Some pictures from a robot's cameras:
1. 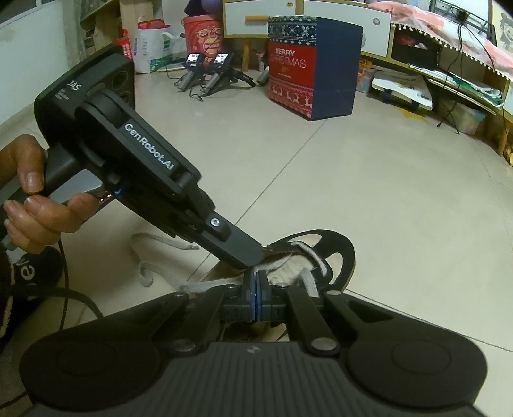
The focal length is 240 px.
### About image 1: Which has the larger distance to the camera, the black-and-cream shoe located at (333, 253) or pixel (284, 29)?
pixel (284, 29)

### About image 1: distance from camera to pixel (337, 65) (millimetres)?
508

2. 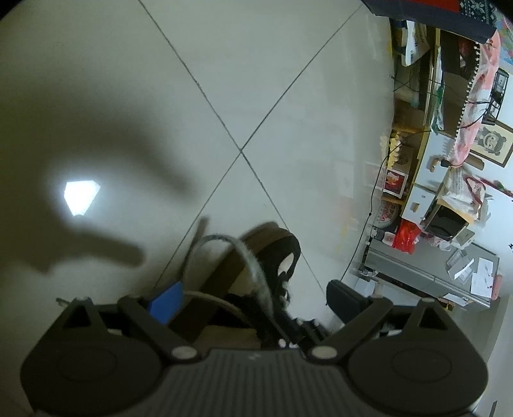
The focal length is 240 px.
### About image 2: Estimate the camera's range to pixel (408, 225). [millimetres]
1712

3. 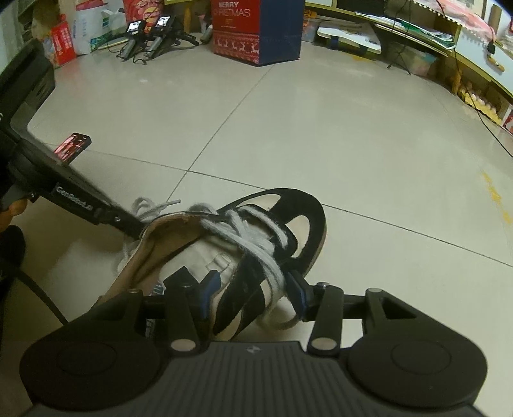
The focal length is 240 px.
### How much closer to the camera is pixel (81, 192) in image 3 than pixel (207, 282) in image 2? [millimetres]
109

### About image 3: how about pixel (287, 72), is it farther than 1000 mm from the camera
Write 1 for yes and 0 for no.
0

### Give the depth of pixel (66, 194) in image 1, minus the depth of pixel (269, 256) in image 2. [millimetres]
-138

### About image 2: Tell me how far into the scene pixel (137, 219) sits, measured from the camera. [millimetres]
148

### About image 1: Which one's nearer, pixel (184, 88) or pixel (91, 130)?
pixel (91, 130)

